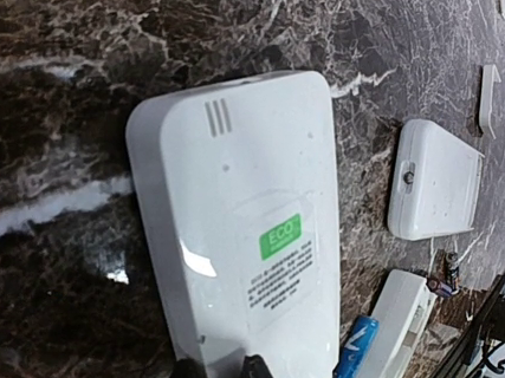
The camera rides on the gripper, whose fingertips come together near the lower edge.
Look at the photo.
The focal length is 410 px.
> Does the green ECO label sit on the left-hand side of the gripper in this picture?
no
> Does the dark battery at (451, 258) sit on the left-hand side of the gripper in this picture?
no
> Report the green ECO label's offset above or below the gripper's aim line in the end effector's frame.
32 millimetres up
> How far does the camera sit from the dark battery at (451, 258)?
around 247 millimetres
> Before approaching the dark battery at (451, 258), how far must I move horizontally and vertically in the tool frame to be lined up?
167 millimetres right, 78 millimetres down
